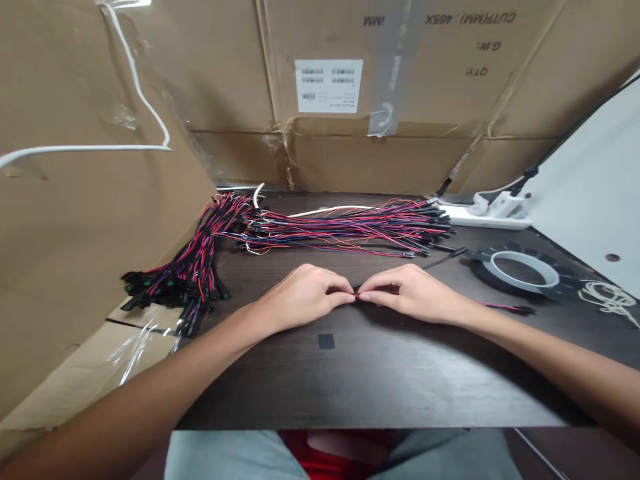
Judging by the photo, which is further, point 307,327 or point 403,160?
point 403,160

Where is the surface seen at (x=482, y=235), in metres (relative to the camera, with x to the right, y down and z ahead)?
(0.310, -0.012, 0.396)

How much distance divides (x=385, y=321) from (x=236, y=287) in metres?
0.21

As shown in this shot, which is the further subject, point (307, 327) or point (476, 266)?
point (476, 266)

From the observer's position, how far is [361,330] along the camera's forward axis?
0.827 ft

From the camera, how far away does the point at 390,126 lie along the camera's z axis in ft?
1.20

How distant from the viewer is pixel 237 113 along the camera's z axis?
377 millimetres

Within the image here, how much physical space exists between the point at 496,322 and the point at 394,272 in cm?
10.8

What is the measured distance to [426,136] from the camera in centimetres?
37.8

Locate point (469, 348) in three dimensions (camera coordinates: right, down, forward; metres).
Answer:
(0.167, 0.162, 0.234)

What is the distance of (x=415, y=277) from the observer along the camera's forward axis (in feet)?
0.73

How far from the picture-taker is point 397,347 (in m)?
0.24

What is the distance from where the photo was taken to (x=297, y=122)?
38.0 centimetres

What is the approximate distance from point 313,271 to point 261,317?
0.07 m

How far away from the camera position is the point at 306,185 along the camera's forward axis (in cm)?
52.9

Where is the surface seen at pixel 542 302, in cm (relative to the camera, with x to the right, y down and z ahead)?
(30.4, 11.4, 28.5)

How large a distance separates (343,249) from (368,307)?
0.13 m

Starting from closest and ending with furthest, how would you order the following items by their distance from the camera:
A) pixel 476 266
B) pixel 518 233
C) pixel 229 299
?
pixel 229 299 → pixel 476 266 → pixel 518 233

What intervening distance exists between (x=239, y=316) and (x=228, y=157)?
17.79 inches

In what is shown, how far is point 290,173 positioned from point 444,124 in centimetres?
31.5

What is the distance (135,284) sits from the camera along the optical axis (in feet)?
0.86

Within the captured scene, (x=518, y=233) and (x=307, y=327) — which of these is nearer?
(x=307, y=327)

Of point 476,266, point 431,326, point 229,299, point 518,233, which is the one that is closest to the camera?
point 431,326
